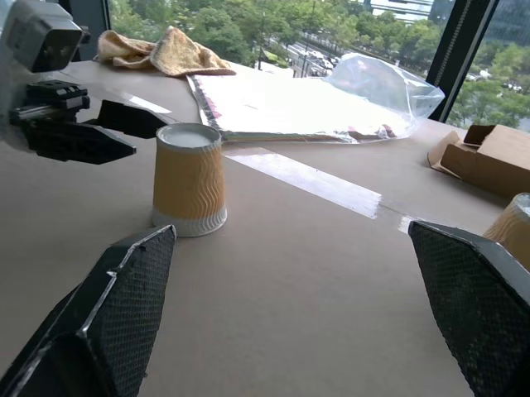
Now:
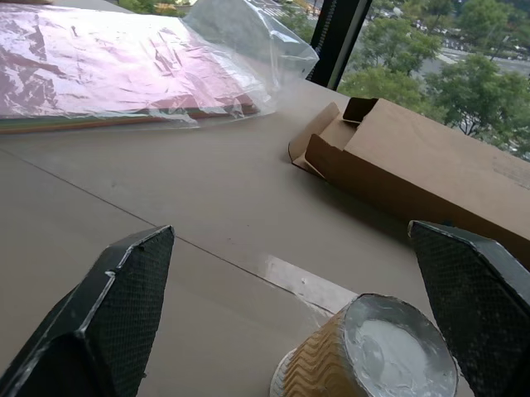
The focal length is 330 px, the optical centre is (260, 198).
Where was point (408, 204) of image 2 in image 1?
out of view
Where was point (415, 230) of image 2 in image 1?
on the gripper
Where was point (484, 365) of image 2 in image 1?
on the gripper
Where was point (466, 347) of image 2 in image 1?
on the gripper
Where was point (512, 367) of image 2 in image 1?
on the gripper
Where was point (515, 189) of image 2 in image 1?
out of view
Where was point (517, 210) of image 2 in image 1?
out of view
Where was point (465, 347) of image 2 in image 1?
on the gripper
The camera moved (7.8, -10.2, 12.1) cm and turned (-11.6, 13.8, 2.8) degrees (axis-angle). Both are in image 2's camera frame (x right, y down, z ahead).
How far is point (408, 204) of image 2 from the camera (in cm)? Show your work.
In image 1: out of view, so can't triangulate
Estimated depth ≈ 28.4 cm
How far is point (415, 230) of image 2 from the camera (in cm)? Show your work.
In image 1: it moves with the camera, so can't triangulate
Estimated depth ≈ 9.7 cm
